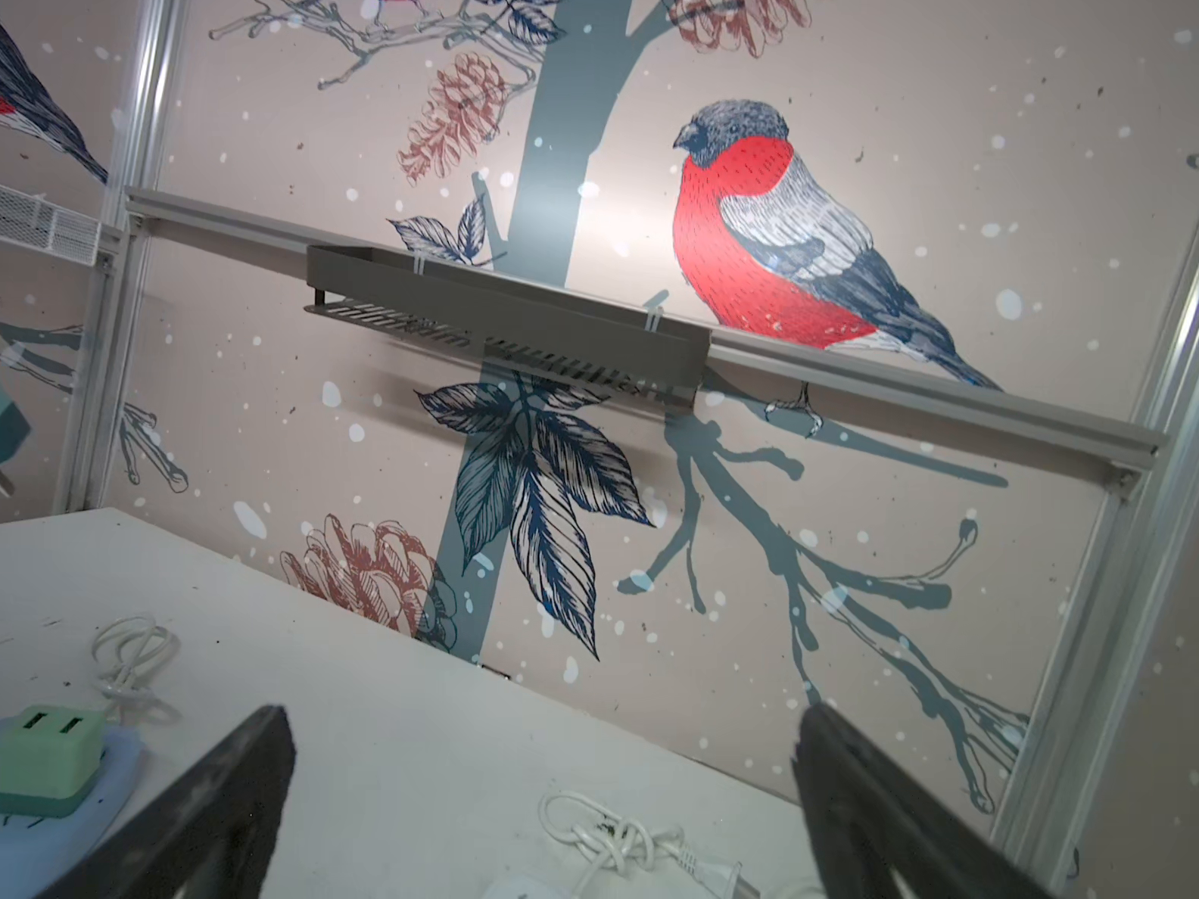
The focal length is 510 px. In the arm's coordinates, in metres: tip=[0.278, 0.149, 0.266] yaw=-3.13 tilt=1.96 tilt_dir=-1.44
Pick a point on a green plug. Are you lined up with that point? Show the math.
Green plug: at (44, 757)
Going straight down, the gripper lands: below the image
Gap right in the image ~ -0.225 m
Gap up in the image ~ 0.179 m
Image right, in the arm's axes = (cos(yaw), sin(yaw)) = (cos(-3.13), sin(-3.13)) = (-1.000, -0.012)
Image up, in the arm's axes = (-sin(yaw), cos(yaw)) = (0.012, -1.000)
Move = gap right * image right + gap up * image up = -0.225 * (-1.000, -0.012) + 0.179 * (0.012, -1.000) = (0.227, -0.176) m
Goal = tip + move = (0.278, 0.149) + (0.227, -0.176) = (0.505, -0.027) m
Distance to move = sqrt(0.227**2 + (-0.176)**2) = 0.287 m
Lined up (within 0.02 m)? 0.287 >= 0.02, so no
